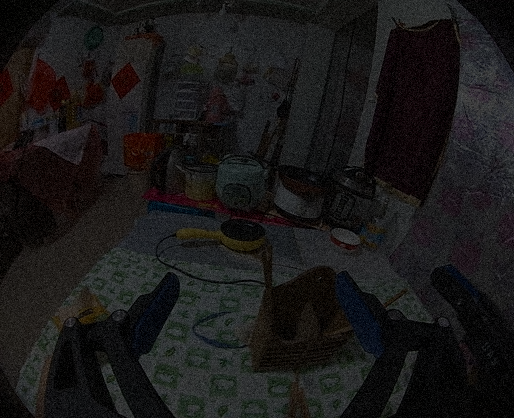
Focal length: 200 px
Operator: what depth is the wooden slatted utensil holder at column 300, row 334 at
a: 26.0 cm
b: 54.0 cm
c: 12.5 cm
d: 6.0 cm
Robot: a
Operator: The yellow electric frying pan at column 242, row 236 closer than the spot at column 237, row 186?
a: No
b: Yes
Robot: b
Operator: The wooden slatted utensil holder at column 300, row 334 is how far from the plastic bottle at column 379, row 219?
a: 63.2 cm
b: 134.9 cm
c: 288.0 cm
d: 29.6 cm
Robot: a
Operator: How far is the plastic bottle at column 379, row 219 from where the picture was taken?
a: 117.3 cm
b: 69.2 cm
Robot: b
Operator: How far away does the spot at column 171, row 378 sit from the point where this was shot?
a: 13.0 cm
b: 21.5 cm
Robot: b
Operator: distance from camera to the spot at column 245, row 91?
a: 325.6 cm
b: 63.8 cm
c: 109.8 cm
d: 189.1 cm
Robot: d
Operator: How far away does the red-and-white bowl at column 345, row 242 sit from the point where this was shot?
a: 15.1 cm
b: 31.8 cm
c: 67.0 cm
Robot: c
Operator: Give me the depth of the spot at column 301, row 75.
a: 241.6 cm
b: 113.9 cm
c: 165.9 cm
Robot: c
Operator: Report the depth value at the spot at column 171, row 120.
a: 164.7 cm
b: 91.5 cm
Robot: a
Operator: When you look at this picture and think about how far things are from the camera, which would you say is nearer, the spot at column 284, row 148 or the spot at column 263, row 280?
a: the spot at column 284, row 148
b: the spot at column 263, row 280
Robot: b
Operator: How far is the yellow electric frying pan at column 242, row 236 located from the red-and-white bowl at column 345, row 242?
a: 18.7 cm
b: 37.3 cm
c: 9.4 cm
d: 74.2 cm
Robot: b
